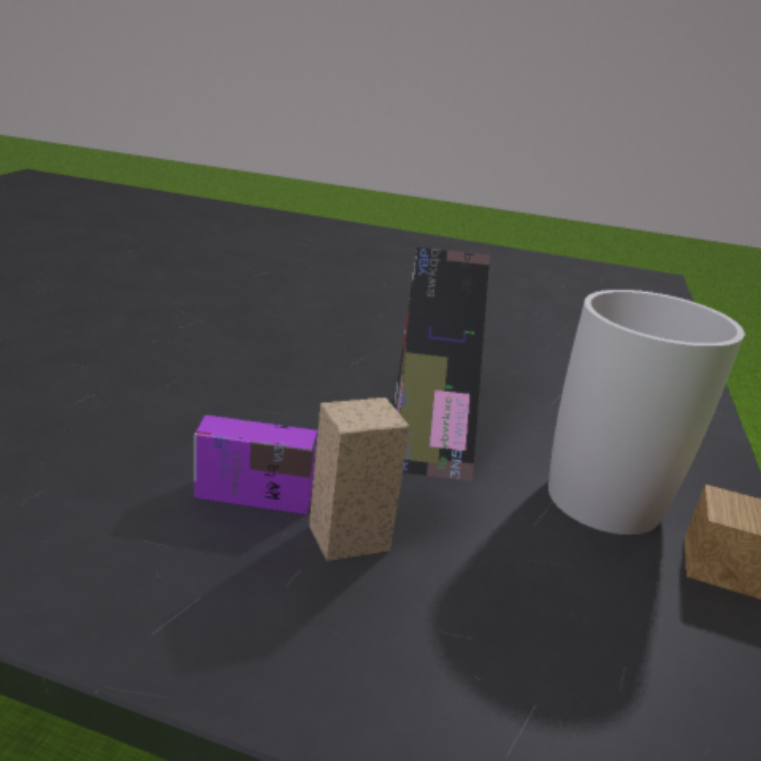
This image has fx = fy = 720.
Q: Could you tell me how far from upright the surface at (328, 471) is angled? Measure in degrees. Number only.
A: 1
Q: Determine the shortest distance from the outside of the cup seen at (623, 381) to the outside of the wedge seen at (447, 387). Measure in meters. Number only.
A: 0.055
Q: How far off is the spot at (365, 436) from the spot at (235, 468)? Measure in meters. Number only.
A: 0.109
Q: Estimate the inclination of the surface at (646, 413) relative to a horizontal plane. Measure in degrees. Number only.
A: 89
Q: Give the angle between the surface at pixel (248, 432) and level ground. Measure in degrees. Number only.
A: 1
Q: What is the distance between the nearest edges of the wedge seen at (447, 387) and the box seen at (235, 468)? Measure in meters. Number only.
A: 0.071
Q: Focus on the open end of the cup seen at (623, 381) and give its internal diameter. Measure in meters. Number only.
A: 0.088
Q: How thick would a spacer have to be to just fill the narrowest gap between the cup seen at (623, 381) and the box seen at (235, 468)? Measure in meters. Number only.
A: 0.171
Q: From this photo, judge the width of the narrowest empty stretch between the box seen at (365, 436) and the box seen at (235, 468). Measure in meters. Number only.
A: 0.012
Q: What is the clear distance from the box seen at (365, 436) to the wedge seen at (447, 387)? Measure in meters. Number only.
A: 0.063
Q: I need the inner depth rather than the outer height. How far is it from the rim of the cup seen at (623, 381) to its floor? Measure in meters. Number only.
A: 0.138
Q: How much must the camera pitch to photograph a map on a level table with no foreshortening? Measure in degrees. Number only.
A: 64
